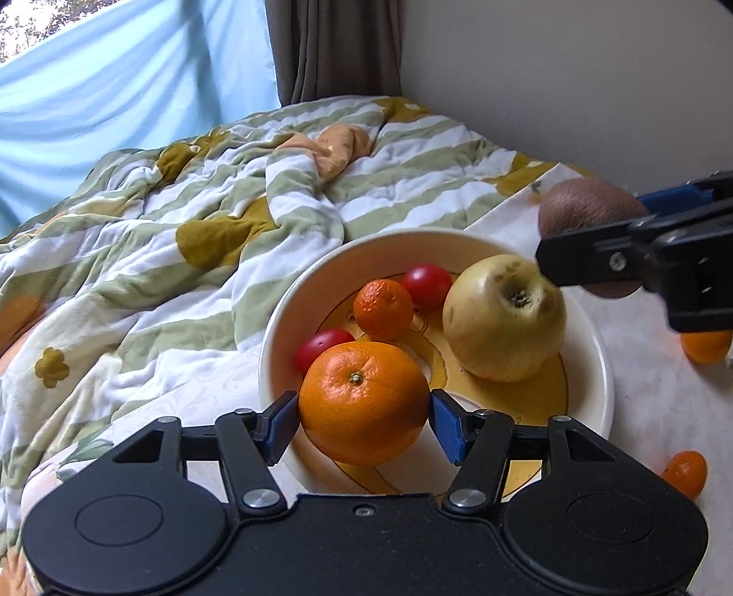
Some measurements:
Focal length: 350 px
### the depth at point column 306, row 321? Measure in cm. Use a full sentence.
Seen from the camera, point column 306, row 321 lies at a depth of 20.4 cm.

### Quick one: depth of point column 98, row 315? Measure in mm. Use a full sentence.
From where the picture was taken, point column 98, row 315 is about 429 mm away.

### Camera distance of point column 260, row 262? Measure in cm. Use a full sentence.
The camera sees point column 260, row 262 at a depth of 44.8 cm.

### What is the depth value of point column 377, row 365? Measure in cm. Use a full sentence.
From the viewpoint of this photo, point column 377, row 365 is 13.1 cm away.

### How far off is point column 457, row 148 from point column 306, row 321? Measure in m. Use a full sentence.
From point column 306, row 321 to point column 457, row 148 it is 0.693 m.

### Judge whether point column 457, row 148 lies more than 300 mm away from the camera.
Yes.

